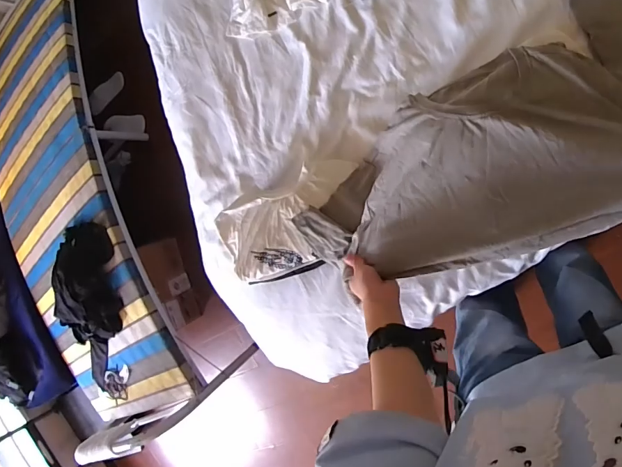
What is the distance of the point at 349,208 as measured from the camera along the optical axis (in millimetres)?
661

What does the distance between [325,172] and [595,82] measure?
443mm

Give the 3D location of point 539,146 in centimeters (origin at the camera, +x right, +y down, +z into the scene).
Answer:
(28.5, -10.8, 47.5)

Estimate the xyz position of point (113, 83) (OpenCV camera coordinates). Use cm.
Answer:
(-89.1, -57.0, 161.8)

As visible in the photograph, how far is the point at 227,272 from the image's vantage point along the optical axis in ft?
2.785

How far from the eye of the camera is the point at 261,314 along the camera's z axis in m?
0.819

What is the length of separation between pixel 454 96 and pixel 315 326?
45.7 centimetres

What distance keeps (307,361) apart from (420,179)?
436mm

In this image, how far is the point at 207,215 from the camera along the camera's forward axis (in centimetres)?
84.7

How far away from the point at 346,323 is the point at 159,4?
0.788 metres

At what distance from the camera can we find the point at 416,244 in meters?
0.563

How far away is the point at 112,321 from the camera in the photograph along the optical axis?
4.228ft

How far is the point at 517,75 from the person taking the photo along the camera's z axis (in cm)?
49.6

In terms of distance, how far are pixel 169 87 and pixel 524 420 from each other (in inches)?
34.08

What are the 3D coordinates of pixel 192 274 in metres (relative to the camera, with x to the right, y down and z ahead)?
(-0.475, 0.167, 1.644)

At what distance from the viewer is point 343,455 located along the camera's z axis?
332mm

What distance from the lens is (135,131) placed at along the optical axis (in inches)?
61.98
